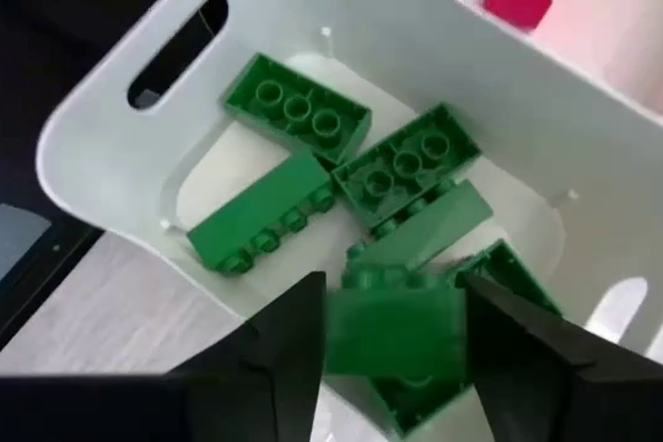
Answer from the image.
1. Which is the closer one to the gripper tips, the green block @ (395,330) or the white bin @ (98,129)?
That would be the green block.
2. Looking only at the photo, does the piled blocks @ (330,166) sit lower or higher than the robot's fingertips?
In the photo, the piled blocks @ (330,166) appears higher than the robot's fingertips.
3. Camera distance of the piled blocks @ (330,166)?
Around 18.5 cm.
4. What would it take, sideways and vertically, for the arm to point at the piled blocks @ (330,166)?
2.1 cm left and 1.5 cm up should do it.
